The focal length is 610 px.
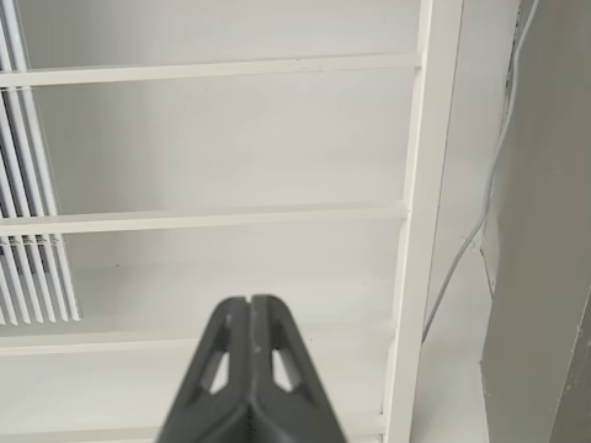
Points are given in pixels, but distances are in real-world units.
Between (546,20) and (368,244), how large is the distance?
45.0 centimetres

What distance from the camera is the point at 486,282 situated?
1.14 metres

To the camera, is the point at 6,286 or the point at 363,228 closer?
the point at 6,286

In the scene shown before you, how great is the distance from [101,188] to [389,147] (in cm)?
50.3

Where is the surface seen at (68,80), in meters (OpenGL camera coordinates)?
(-0.272, 0.170, -0.713)

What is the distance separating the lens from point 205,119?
1005mm

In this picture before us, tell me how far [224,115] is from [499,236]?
48.6cm

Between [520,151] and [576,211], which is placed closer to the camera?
[576,211]

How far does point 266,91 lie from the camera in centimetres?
99.5

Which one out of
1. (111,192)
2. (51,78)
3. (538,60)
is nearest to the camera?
(51,78)

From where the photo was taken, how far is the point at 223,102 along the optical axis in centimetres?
99.6

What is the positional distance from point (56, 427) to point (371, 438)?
0.55m

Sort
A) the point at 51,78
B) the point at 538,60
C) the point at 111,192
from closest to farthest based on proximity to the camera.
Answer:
the point at 51,78 < the point at 538,60 < the point at 111,192

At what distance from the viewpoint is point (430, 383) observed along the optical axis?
3.504 ft

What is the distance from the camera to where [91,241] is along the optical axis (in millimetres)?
1052

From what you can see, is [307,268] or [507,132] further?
[307,268]

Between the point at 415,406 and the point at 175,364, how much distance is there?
42.6 centimetres

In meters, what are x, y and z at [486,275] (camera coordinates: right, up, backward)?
(0.348, -0.100, -1.135)

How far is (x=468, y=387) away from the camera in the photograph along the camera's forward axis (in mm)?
1076

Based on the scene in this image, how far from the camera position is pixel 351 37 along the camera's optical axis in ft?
3.20

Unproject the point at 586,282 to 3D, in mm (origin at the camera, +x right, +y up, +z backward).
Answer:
(347, -74, -750)

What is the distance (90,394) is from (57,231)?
1.232 feet

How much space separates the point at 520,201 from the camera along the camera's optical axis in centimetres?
92.5
